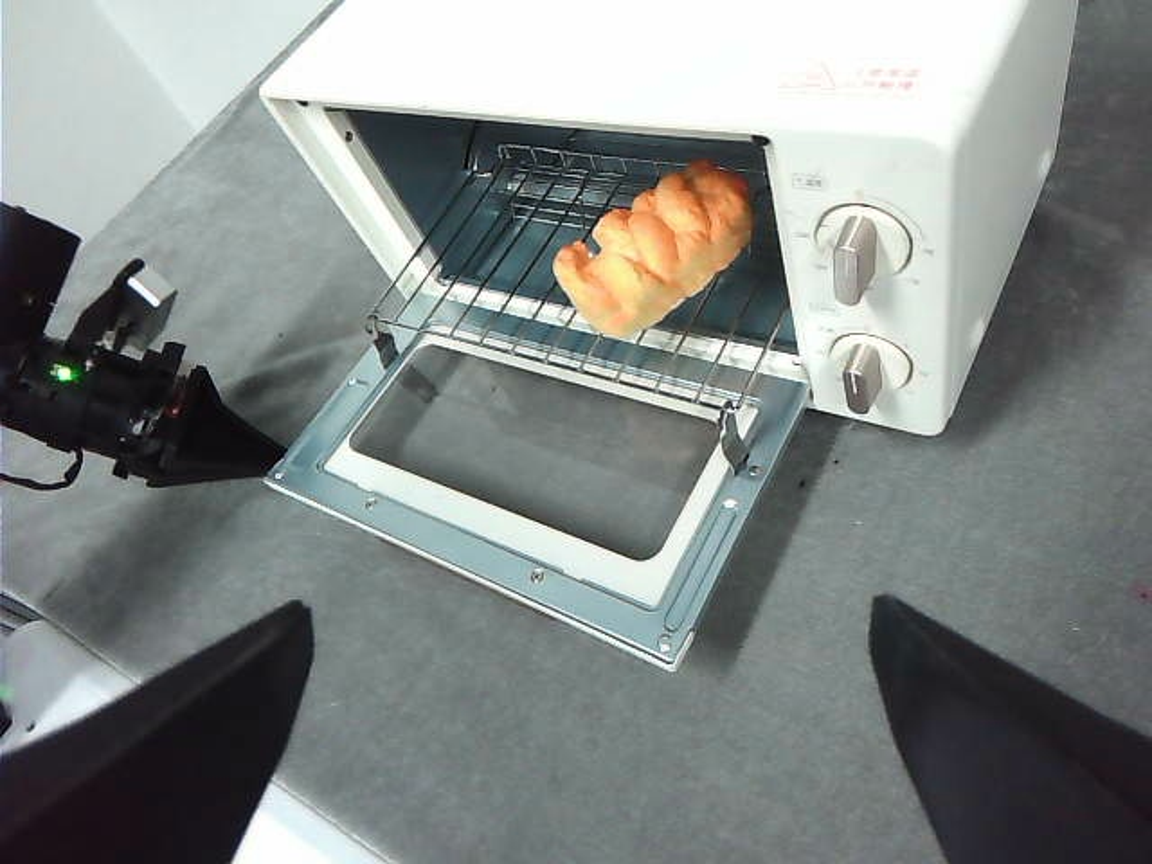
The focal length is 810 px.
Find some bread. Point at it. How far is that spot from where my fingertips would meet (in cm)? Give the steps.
Where the fingertips would meet: pixel (596, 624), depth: about 12.3 cm
Bread: pixel (650, 245), depth: about 39.6 cm
Ahead = object depth - fingertip depth = 39.6 - 12.3 = 27.3 cm
Right of the fingertips: about 2.9 cm
Down from the fingertips: about -11.9 cm
Straight-line distance = sqrt(ahead^2 + right^2 + down^2) = sqrt(27.3^2 + 2.9^2 + (-11.9)^2) = 29.9 cm
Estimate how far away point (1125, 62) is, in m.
0.530
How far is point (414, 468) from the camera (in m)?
0.528
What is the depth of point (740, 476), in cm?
40.3
